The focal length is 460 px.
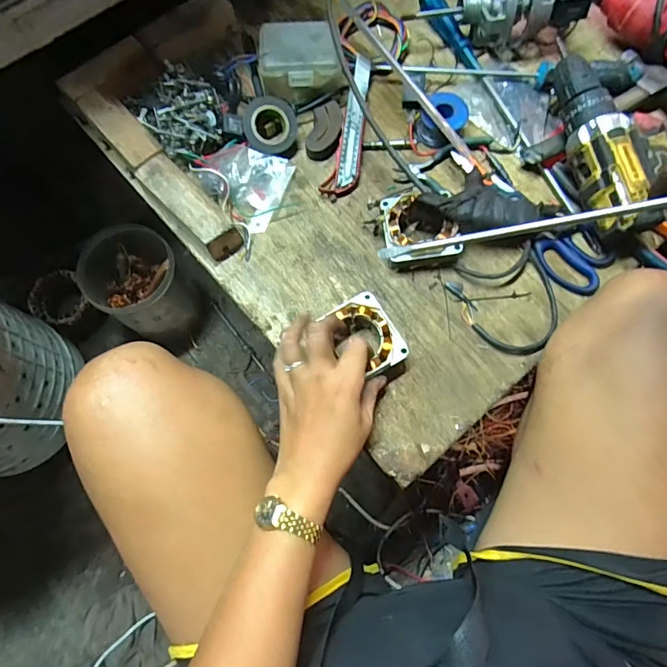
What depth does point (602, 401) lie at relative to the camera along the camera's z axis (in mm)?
386

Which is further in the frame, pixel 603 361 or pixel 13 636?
pixel 13 636

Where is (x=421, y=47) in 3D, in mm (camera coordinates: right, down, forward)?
(109, -356, 569)

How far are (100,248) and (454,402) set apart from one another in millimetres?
570

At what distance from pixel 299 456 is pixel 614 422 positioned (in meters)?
0.26

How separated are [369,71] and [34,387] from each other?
58.4cm

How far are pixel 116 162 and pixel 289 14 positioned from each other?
30.3cm

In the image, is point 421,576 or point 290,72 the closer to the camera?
point 290,72

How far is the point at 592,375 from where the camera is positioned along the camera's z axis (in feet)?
1.29

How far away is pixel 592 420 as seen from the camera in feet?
1.29

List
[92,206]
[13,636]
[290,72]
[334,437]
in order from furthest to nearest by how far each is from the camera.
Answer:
1. [92,206]
2. [13,636]
3. [290,72]
4. [334,437]

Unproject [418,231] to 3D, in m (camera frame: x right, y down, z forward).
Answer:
(0.094, -0.112, 0.505)

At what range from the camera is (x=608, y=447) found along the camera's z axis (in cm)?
38.3

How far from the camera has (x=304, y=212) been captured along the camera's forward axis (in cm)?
50.9

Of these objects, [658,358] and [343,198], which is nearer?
[658,358]

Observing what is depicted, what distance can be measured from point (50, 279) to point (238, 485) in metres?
0.61

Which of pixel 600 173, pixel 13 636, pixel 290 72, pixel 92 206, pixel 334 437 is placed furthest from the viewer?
pixel 92 206

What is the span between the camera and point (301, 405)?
15.08 inches

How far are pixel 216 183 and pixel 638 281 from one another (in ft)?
1.37

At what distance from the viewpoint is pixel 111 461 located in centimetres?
34.5

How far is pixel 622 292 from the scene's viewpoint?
406mm

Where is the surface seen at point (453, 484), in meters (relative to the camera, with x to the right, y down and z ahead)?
(0.185, 0.233, 0.705)

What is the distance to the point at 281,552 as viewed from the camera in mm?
329
